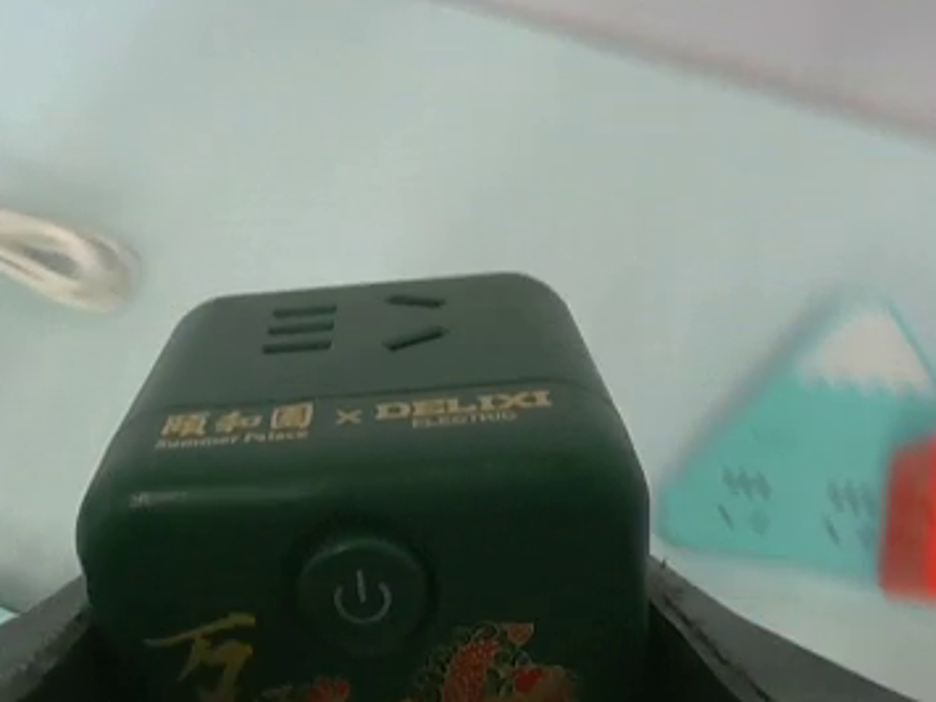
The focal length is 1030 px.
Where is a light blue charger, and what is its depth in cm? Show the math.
Location: (782, 485)
Edges: (752, 397), (881, 524)
Size in pixels = √((881 − 752)² + (524 − 397)²) = 181 px
True size ≈ 7.4 cm
Distance from the camera = focal length × true size ÷ size in pixels = 1030 × 7.4 ÷ 181 = 42.1 cm
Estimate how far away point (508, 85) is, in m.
0.556
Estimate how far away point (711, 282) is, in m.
0.494
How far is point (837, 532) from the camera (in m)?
0.417
